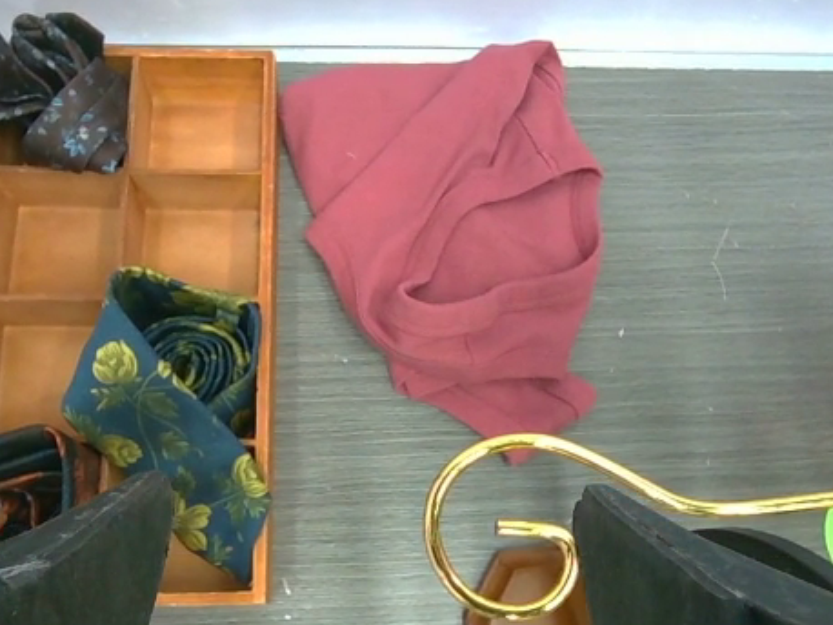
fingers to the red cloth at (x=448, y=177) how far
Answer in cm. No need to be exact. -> Approximately 35cm
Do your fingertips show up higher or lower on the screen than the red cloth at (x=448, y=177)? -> Lower
